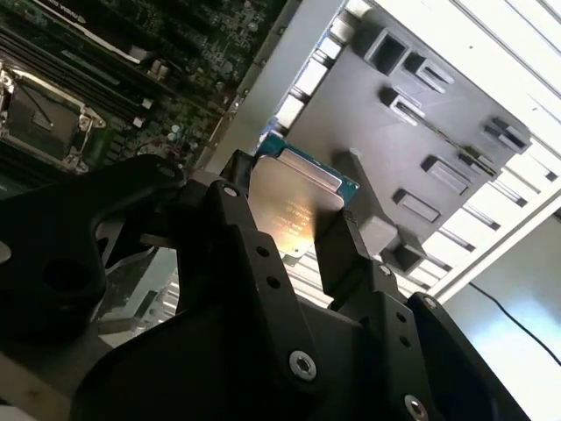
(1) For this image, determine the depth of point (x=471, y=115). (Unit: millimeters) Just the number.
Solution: 348
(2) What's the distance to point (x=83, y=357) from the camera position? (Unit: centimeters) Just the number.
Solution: 6.0
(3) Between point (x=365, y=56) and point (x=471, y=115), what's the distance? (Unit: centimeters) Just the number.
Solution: 14.2
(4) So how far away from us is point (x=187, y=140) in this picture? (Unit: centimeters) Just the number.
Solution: 34.3
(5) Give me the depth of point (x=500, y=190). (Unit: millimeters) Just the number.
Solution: 401
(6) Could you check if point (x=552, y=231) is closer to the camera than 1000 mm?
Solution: yep
